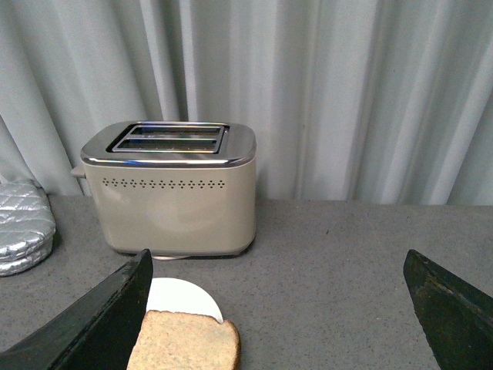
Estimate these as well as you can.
Distance from the fingertips to the bread: 12.2 in.
